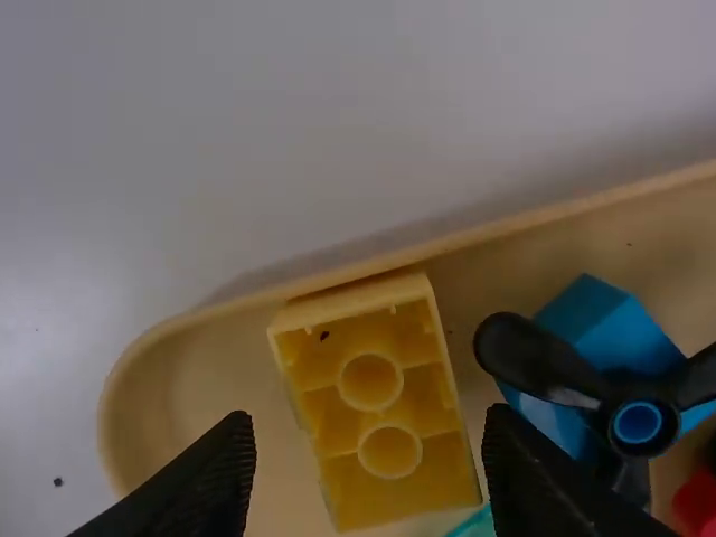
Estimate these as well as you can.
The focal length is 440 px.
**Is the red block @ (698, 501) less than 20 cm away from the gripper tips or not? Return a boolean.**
True

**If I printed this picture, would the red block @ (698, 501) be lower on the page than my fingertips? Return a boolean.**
True

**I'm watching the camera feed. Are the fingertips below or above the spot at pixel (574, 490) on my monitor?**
Above

